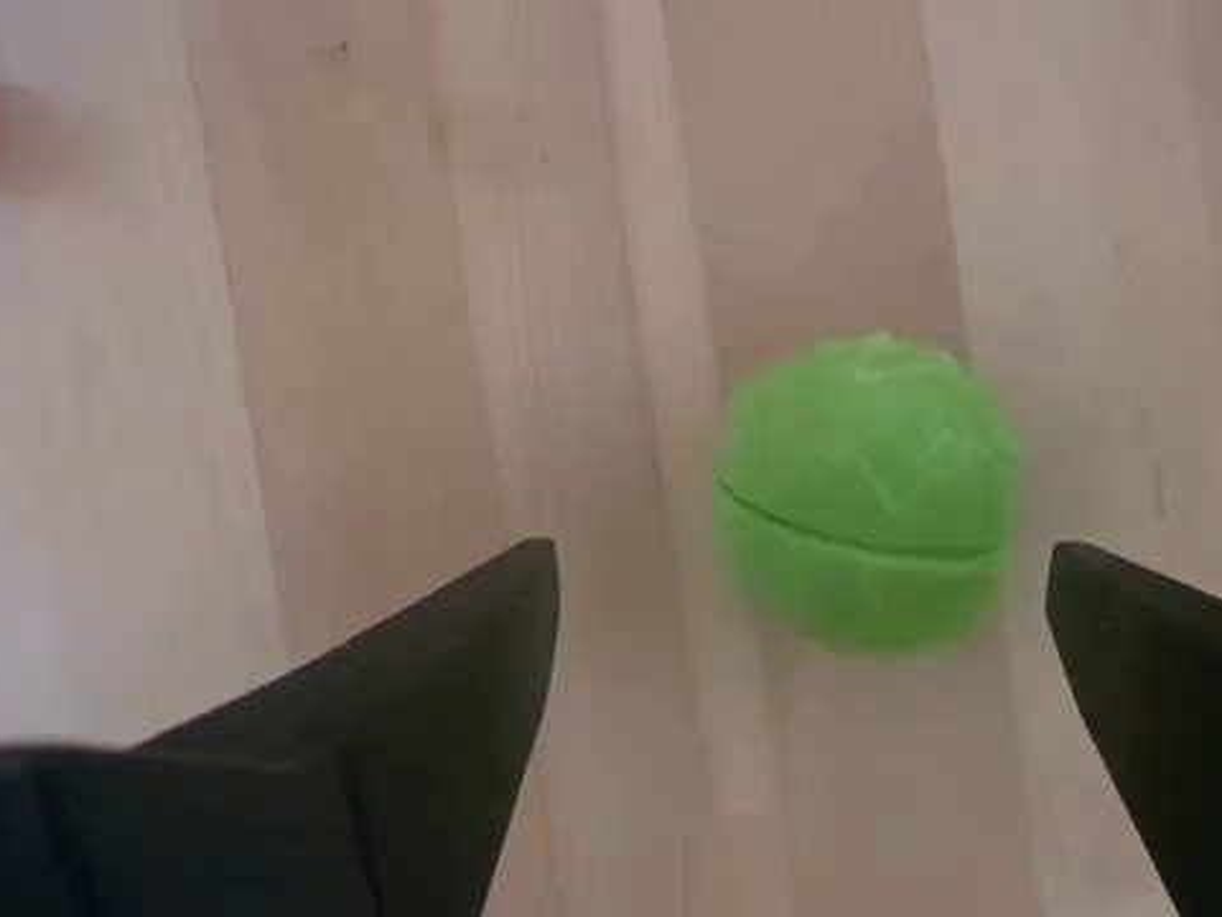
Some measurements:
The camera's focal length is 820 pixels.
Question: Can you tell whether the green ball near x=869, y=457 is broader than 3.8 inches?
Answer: no

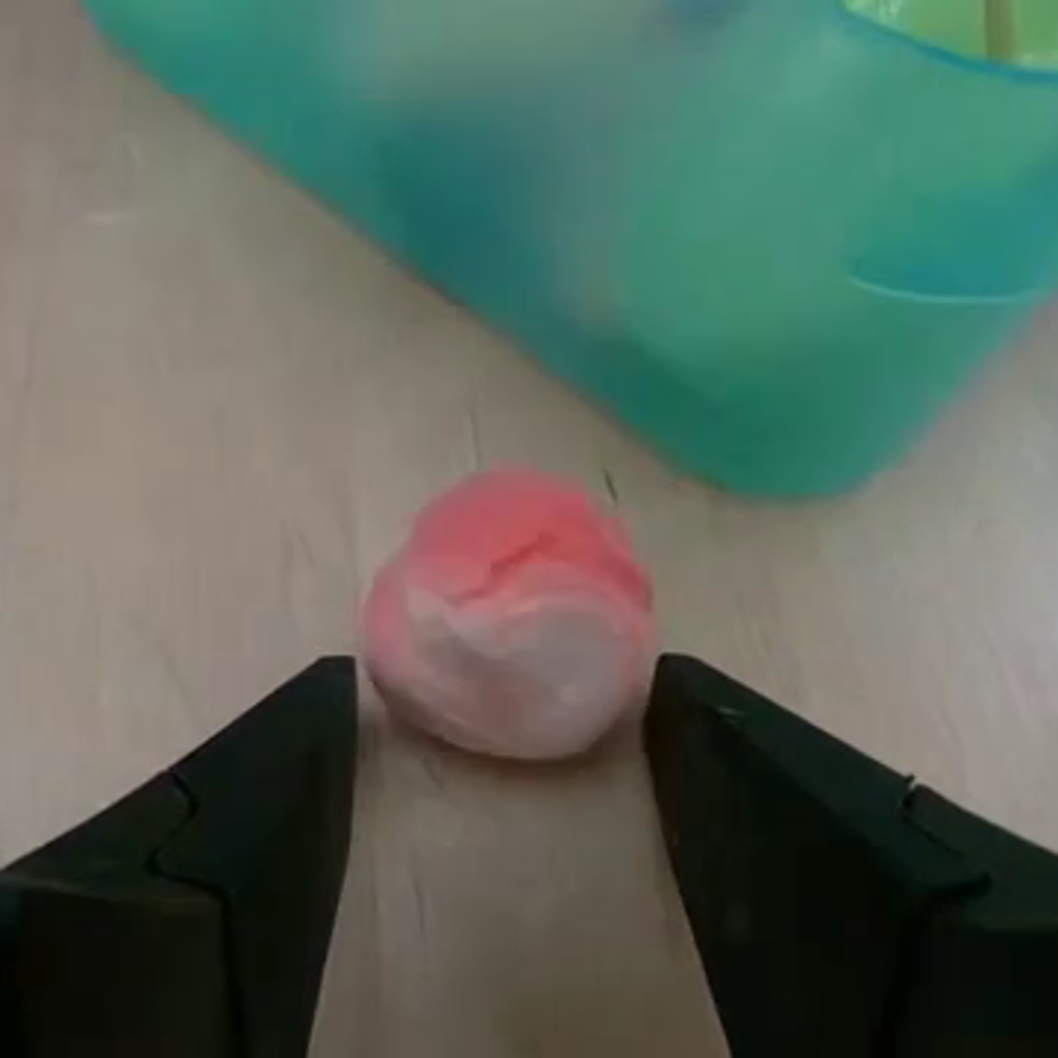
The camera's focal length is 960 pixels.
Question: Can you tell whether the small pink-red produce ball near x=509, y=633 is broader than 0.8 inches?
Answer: yes

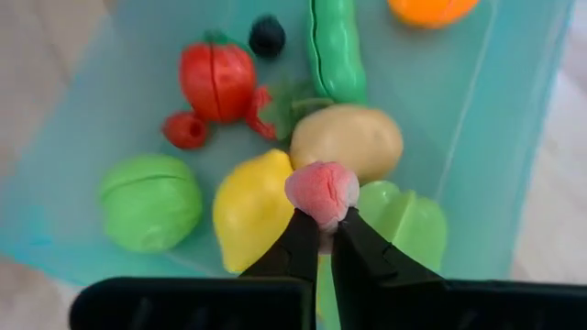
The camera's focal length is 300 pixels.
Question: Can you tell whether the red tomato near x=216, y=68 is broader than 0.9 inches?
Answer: yes

